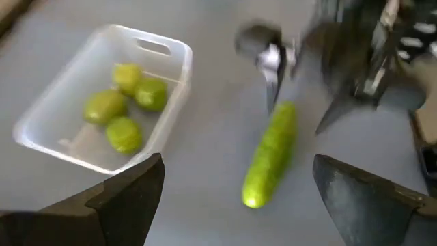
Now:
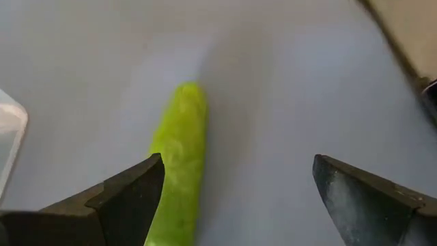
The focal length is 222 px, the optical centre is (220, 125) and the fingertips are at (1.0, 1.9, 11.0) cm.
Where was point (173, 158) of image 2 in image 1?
[265, 148]
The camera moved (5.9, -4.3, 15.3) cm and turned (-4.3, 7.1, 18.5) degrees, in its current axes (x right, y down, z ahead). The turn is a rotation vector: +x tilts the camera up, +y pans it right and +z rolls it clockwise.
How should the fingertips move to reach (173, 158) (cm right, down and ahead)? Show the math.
Match in image 1: (265, 148)
Lens distortion: small
Corrected for the turn = (265, 148) rotated by (4.3, -7.1, -18.5) degrees = (239, 120)
Disparity in x = 239 − 173 = 66 px
Pixels from centre = 239 − 220 = 19 px
Depth = (focal length × move right − pixels from centre × move ahead) ÷ disparity = (222 × 5.9 − 19 × 15.3) ÷ 66 = (1309.8 − 290.7) ÷ 66 = 1019.1 ÷ 66 = 15.4 cm
Right of the camera = (x − centre x) × depth ÷ focal length = (173 − 220) × 15.4 ÷ 222 = -3.3 cm
Down from the camera = (y − centre y) × depth ÷ focal length = (158 − 125) × 15.4 ÷ 222 = 2.3 cm
From the fingertips = (right, down, depth) − fingertips = (-3.3, 2.3, 15.4) − (1.0, 1.9, 11.0) = (-4.3, 0.4, 4.4) cm
If I closed now, would that point be between the fingertips? no
